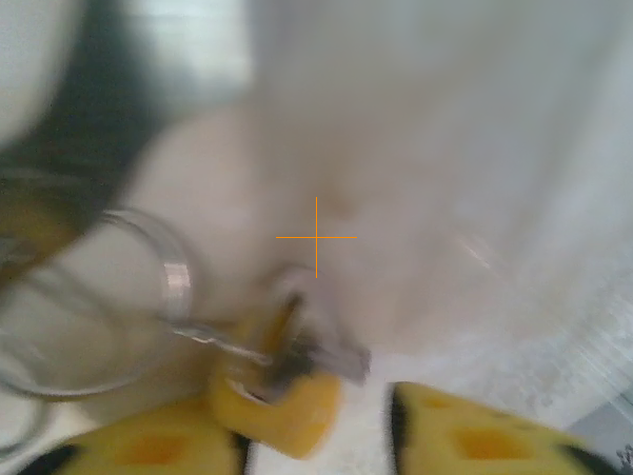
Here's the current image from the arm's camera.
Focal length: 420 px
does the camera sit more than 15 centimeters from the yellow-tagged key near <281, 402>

No.

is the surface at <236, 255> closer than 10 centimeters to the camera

Yes.

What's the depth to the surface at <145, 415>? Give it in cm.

Around 7.4 centimeters.

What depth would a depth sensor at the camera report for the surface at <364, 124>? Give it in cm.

Around 5.9 centimeters.

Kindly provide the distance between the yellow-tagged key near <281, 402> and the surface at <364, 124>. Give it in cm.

Around 4.8 centimeters.

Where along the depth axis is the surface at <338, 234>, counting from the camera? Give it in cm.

Around 7.1 centimeters.

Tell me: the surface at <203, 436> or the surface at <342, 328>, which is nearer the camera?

The surface at <203, 436>.

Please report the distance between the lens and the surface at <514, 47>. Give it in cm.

Around 6.2 centimeters.

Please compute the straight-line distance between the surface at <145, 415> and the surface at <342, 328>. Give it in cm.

Around 4.2 centimeters.

